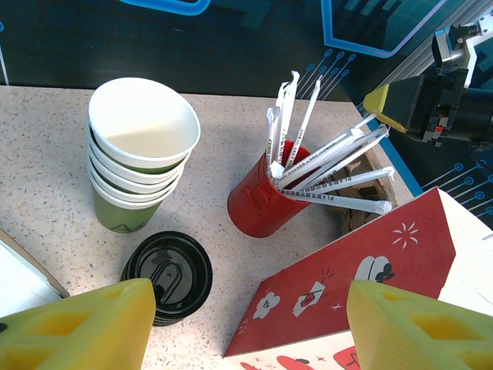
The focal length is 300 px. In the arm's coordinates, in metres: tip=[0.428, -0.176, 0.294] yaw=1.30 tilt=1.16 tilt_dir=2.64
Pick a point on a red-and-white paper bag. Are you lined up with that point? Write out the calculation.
Red-and-white paper bag: at (362, 270)
Spot straight below the gripper: (125, 366)
Error right in the picture ≈ 0.140 m
Error up in the picture ≈ 0.059 m
Picture right, in the arm's axes = (cos(yaw), sin(yaw)) = (cos(1.30), sin(1.30)) = (0.267, 0.964)
Picture up, in the arm's axes = (-sin(yaw), cos(yaw)) = (-0.964, 0.267)
Move = error right × picture right + error up × picture up = 0.140 × (0.267, 0.964) + 0.059 × (-0.964, 0.267) = (-0.019, 0.151) m
New position = tip + move = (0.428, -0.176) + (-0.019, 0.151) = (0.409, -0.025) m
Distance to move = √((-0.019)² + 0.151²) = 0.152 m
Lined up (within 0.02 m)? 0.152 ≥ 0.02, so no
